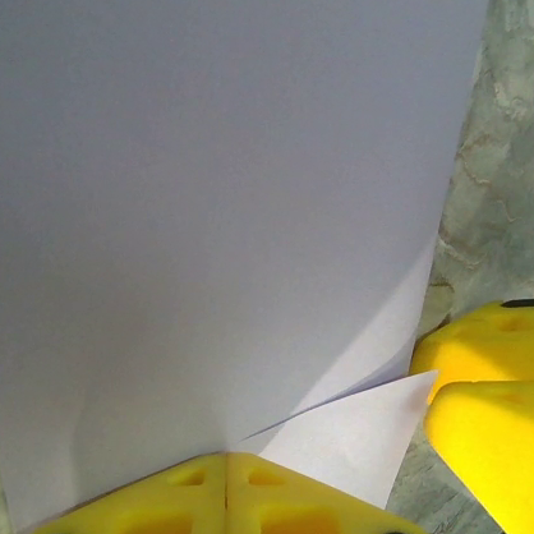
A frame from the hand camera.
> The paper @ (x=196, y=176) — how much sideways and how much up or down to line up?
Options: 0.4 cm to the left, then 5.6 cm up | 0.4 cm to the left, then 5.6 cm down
0.4 cm to the left, then 5.6 cm up
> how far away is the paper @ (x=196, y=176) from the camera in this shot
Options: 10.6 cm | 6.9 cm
6.9 cm
